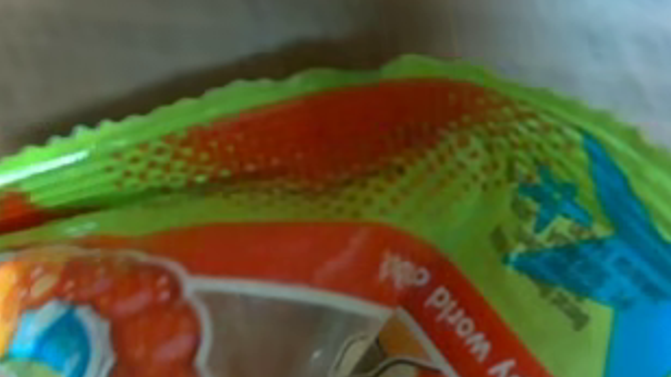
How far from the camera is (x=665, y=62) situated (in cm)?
9.6

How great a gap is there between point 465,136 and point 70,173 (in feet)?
0.18

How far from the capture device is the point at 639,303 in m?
0.09

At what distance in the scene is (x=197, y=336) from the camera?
79 mm

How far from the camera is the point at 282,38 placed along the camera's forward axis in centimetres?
10.0

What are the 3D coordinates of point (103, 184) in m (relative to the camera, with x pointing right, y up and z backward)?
(-0.033, 0.001, -0.096)

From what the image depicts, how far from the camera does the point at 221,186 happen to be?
9.7cm

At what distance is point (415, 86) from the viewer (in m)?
0.10

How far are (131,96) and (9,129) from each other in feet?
0.07

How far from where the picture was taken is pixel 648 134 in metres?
0.10

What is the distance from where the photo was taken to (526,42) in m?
0.10

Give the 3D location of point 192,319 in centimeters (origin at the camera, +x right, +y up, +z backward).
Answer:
(-1.7, -1.5, -8.0)

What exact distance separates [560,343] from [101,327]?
56mm

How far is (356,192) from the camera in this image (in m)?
0.10

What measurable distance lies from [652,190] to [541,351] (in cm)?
2.5

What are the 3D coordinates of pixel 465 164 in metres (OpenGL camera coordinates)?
(0.017, 0.003, -0.098)

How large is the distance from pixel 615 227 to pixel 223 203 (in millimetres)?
50

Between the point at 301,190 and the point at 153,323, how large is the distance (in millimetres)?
29

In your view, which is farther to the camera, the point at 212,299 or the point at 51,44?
the point at 51,44
